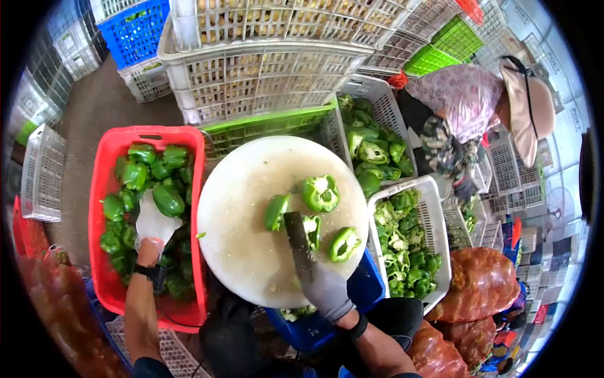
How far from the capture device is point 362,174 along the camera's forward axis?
60.5 centimetres

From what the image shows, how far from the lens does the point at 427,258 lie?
723mm

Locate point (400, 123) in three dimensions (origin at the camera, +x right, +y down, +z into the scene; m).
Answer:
(0.435, -0.233, 0.743)

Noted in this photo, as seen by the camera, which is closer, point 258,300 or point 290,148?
point 258,300

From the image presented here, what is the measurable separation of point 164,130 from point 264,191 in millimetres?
354

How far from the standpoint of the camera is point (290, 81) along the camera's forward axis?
0.474 meters

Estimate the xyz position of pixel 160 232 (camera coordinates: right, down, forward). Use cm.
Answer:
(-32.5, 12.9, 35.1)

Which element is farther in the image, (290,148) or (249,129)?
(249,129)

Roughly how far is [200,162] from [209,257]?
0.245 meters

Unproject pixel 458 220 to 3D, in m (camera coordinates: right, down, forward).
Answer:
(0.862, 0.234, 0.771)

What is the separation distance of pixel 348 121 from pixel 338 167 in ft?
1.346

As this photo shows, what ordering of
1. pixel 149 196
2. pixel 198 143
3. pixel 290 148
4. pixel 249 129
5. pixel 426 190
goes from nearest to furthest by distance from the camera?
pixel 149 196, pixel 198 143, pixel 290 148, pixel 249 129, pixel 426 190

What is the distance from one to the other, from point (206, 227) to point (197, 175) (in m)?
0.136

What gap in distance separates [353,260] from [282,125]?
0.519m

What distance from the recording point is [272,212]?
1.431ft

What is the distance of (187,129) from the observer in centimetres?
46.5

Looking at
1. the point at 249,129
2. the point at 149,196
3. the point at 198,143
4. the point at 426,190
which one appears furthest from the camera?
the point at 426,190

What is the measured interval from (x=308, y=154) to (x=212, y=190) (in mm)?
286

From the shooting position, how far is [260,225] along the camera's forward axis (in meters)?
0.470

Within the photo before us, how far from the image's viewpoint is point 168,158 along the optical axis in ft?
1.697

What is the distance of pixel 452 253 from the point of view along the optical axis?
76.1 cm

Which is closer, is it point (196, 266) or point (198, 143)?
point (196, 266)

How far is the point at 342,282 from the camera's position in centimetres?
36.6
